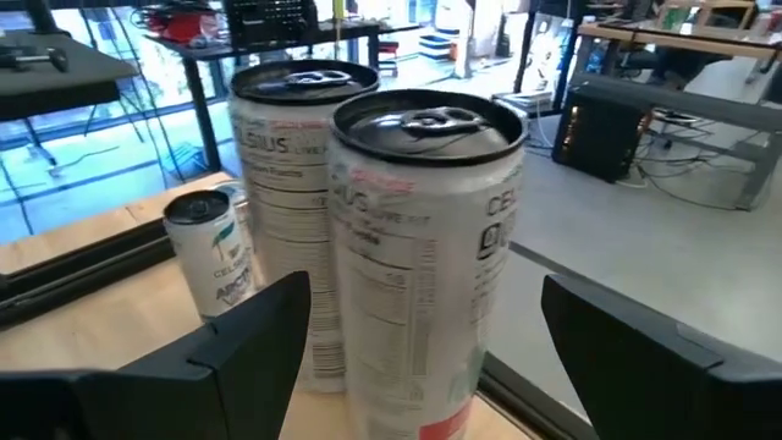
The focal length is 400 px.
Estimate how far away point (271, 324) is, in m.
0.078
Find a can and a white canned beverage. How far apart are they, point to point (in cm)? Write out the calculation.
Can: pixel (288, 93), depth ≈ 13.4 cm
White canned beverage: pixel (424, 152), depth ≈ 10.2 cm
Gap across the image ≈ 5.1 cm
Depth gap = 13.4 - 10.2 = 3.2 cm
Total distance = √(gap across the image² + depth gap²) = √(5.1² + 3.2²) = 6.0 cm
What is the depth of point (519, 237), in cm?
206.7
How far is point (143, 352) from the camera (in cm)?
40.1
